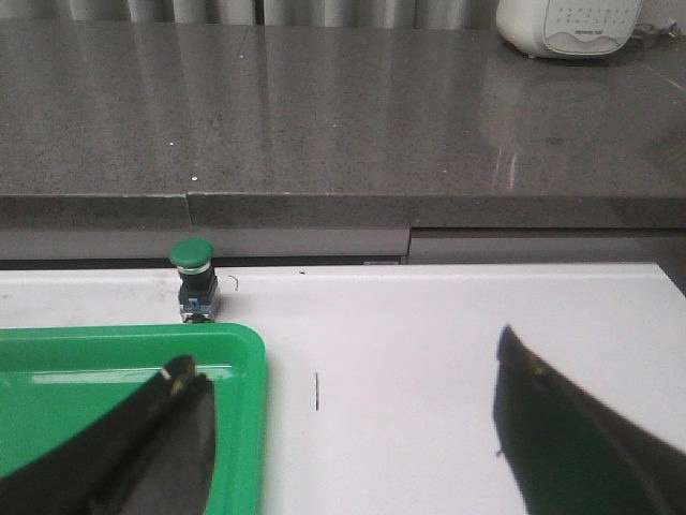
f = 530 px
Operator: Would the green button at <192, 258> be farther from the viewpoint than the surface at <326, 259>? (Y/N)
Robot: N
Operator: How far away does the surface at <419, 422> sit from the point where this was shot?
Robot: Its depth is about 42.1 cm.
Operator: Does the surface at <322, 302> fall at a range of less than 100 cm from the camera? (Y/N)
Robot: Y
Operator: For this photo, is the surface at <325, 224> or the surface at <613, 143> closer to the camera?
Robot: Closer: the surface at <325, 224>
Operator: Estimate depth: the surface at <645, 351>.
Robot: Maybe 49.0 cm.
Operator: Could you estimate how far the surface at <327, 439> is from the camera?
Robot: Close to 40.7 cm.
